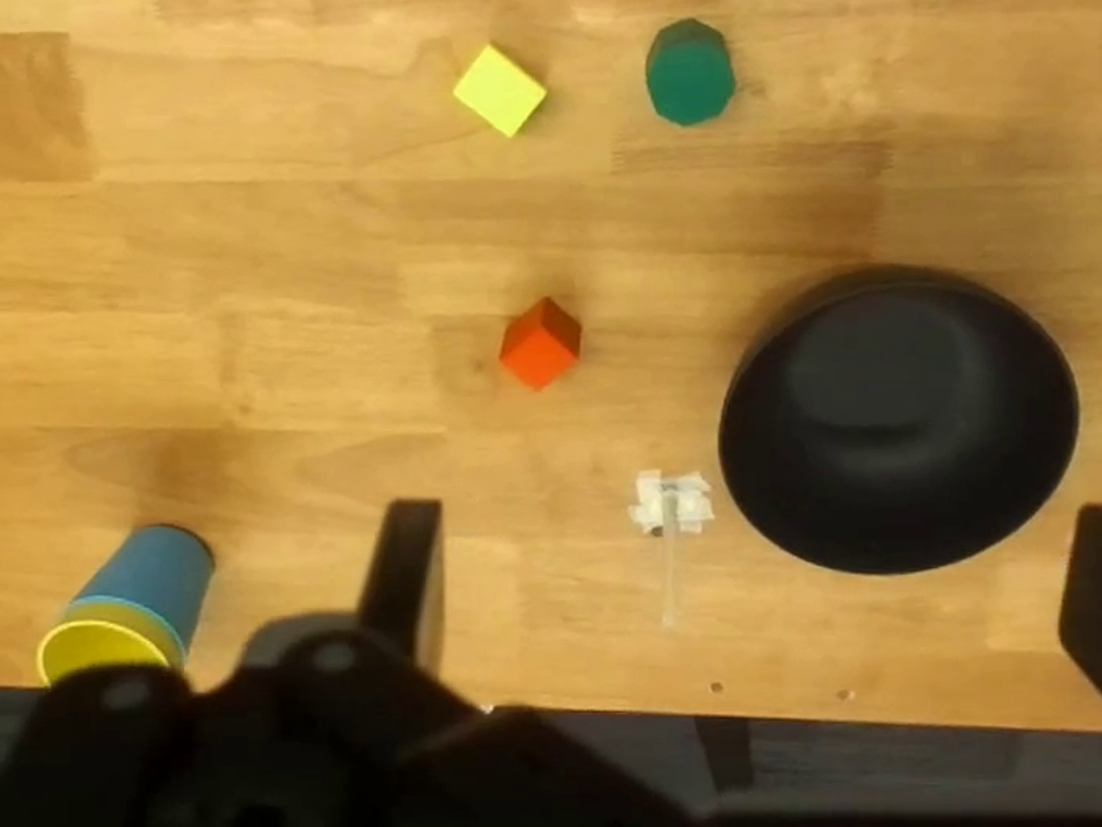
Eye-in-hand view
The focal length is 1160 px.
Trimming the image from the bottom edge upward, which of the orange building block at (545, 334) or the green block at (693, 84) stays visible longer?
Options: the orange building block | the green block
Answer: the green block
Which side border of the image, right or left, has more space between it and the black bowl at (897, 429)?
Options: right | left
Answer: left
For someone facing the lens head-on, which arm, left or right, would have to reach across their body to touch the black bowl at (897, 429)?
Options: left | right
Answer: right
